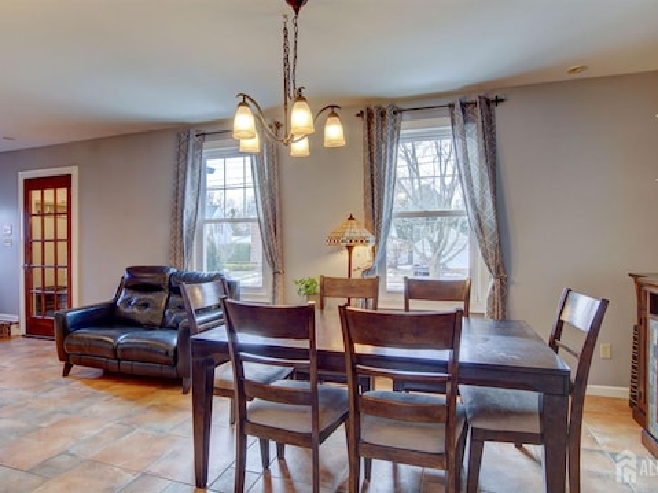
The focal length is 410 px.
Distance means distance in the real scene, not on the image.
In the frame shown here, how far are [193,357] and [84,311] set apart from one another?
258 centimetres

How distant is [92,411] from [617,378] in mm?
4107

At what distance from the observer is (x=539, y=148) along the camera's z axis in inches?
135

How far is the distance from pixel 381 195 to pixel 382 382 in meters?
1.66

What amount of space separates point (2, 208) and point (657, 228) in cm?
753

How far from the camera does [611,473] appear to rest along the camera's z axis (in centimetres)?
223

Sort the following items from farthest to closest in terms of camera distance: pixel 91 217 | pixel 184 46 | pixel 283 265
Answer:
pixel 91 217 → pixel 283 265 → pixel 184 46

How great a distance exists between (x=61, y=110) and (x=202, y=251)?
6.42 feet

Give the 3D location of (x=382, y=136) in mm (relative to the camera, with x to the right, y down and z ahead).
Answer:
(488, -1008, 3723)

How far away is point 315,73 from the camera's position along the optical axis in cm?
318

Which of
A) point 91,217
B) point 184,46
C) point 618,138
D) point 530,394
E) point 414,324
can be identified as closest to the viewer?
point 414,324

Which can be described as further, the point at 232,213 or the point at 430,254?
the point at 232,213

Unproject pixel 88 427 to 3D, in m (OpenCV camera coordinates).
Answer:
(-1.64, 1.23, 2.72)

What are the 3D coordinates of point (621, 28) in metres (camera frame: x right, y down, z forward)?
(1.81, -1.35, 2.54)

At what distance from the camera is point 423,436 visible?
63.6 inches

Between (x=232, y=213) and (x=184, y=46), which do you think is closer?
(x=184, y=46)

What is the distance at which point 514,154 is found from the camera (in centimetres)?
347

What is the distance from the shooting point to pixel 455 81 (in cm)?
336

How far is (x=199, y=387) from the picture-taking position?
78.9 inches

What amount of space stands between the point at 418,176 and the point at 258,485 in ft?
9.28

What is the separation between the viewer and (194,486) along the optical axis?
2.07 metres

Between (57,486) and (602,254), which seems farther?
(602,254)

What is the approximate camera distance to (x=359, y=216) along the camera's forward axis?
387 cm
